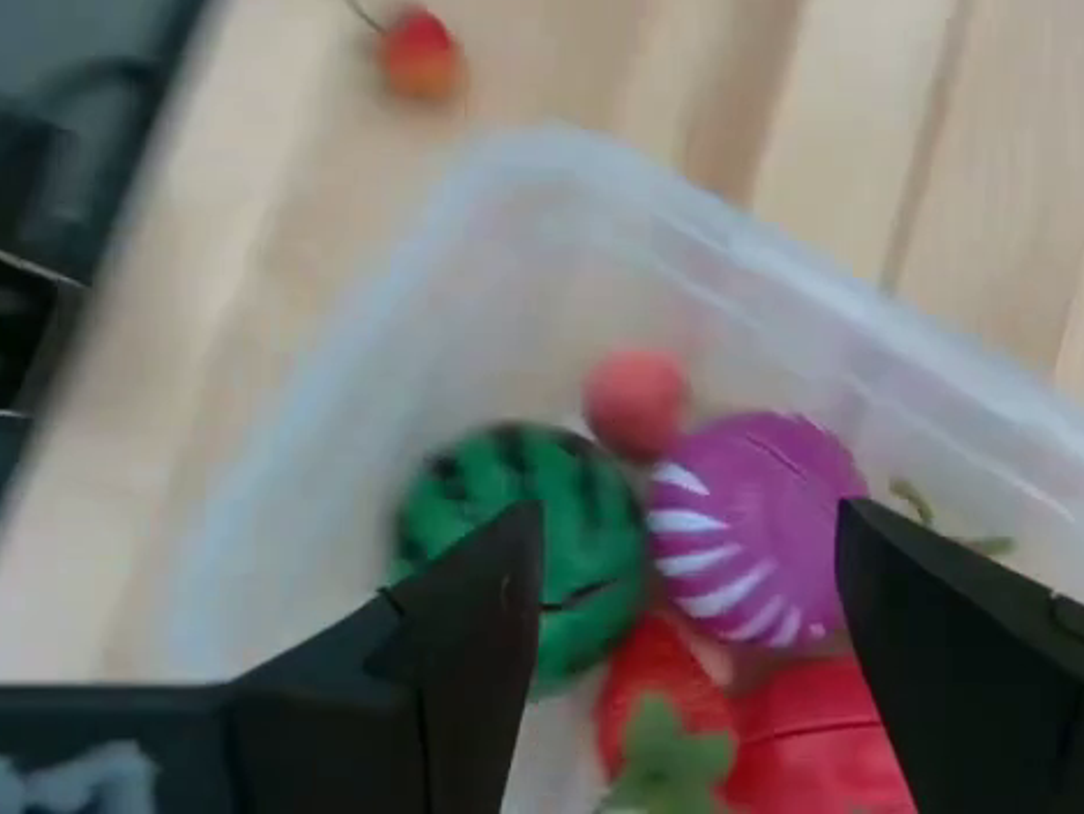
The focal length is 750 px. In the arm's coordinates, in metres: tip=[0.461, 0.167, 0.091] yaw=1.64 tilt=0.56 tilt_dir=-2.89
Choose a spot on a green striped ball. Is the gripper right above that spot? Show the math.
Green striped ball: at (588, 533)
Where the gripper would land: (691, 532)
Gap right in the image: about -0.021 m
Gap up in the image: about -0.001 m
Image right, in the arm's axes = (cos(yaw), sin(yaw)) = (cos(1.64), sin(1.64)) = (-0.069, 0.998)
Image up, in the arm's axes = (-sin(yaw), cos(yaw)) = (-0.998, -0.069)
Move = gap right * image right + gap up * image up = -0.021 * (-0.069, 0.998) + (-0.001) * (-0.998, -0.069) = (0.002, -0.021) m
New position = tip + move = (0.461, 0.167) + (0.002, -0.021) = (0.463, 0.146) m
Length of the move = sqrt(0.002^2 + (-0.021)^2) = 0.021 m
Lined up (within 0.02 m)? 0.021 >= 0.02, so no
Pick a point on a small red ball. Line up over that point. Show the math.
Small red ball: at (632, 398)
Where the gripper would land: (691, 532)
Gap right in the image: about -0.014 m
Gap up in the image: about 0.032 m
Image right, in the arm's axes = (cos(yaw), sin(yaw)) = (cos(1.64), sin(1.64)) = (-0.069, 0.998)
Image up, in the arm's axes = (-sin(yaw), cos(yaw)) = (-0.998, -0.069)
Move = gap right * image right + gap up * image up = -0.014 * (-0.069, 0.998) + 0.032 * (-0.998, -0.069) = (-0.031, -0.016) m
New position = tip + move = (0.461, 0.167) + (-0.031, -0.016) = (0.430, 0.151) m
Length of the move = sqrt((-0.031)^2 + (-0.016)^2) = 0.035 m
Lined up to begin with (within 0.02 m)? 0.035 >= 0.02, so no
